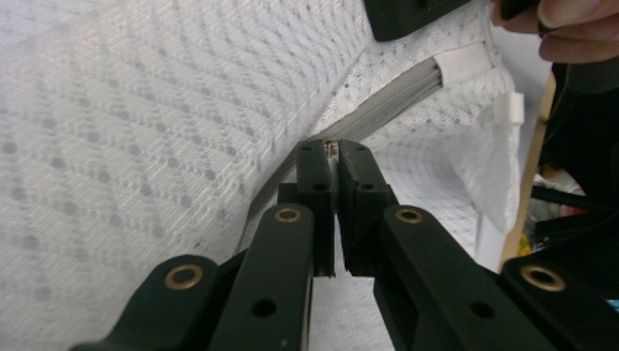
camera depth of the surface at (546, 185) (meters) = 1.465
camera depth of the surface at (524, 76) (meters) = 0.256
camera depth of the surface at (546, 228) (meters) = 1.297
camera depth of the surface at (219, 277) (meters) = 0.061
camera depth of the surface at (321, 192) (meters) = 0.082
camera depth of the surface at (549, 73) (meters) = 0.283
